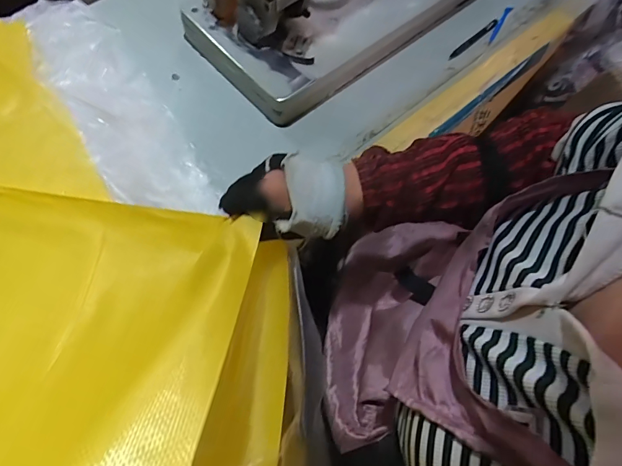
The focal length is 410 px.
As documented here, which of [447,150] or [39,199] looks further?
[39,199]

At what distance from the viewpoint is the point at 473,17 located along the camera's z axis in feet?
2.44

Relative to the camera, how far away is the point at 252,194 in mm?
364

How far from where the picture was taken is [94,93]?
57.1cm

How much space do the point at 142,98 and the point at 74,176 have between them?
0.16m

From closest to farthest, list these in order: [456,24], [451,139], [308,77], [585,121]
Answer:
1. [585,121]
2. [451,139]
3. [308,77]
4. [456,24]

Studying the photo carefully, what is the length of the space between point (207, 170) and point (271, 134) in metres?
0.11

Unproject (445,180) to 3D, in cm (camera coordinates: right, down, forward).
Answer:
(12.8, -5.0, 38.8)

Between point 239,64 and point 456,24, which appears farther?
point 456,24

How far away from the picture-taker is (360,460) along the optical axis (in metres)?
0.41

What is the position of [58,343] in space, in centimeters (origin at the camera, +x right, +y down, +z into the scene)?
(-24.2, 10.6, 39.2)

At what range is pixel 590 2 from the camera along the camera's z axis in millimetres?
746

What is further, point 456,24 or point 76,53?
point 456,24

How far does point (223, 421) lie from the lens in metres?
0.41

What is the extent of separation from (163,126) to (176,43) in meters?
0.18

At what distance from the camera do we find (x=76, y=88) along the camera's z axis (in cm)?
56.8

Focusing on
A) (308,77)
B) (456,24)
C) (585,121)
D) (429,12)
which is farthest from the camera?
(456,24)

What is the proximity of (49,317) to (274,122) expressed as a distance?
0.36 metres

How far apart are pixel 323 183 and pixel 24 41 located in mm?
532

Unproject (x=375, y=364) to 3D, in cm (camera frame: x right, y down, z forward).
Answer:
(7.0, 14.2, 44.3)

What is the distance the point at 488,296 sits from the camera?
0.951 feet

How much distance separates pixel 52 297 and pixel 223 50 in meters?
0.39

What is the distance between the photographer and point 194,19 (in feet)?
1.96
